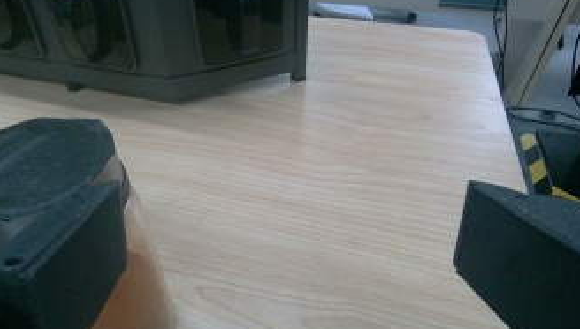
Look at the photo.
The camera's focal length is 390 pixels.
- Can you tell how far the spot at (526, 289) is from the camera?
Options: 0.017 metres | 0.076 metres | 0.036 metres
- 0.076 metres
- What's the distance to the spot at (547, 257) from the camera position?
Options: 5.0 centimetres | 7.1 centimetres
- 7.1 centimetres
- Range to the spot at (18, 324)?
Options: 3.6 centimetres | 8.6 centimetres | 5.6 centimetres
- 5.6 centimetres
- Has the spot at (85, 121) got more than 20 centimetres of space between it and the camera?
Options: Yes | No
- No
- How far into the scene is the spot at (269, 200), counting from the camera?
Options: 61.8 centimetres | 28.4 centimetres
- 28.4 centimetres
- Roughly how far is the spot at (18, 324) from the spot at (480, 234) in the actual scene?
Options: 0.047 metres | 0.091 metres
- 0.091 metres
